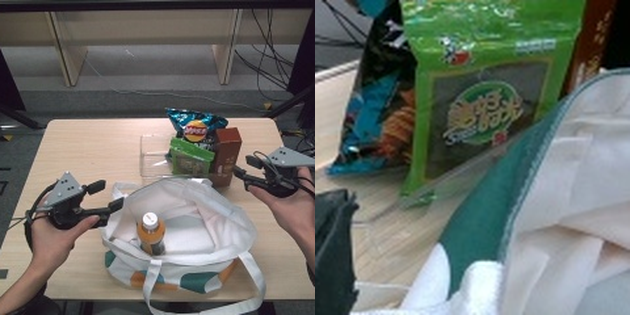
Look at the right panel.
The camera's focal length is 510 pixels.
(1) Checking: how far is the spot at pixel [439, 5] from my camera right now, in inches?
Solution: 11.8
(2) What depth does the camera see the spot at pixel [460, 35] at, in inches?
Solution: 12.0
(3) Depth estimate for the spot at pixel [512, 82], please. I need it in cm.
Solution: 33.4
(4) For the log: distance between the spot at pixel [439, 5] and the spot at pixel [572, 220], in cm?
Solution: 15.7
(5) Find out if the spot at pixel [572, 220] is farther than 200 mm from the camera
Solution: Yep
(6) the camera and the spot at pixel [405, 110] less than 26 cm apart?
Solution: Nope
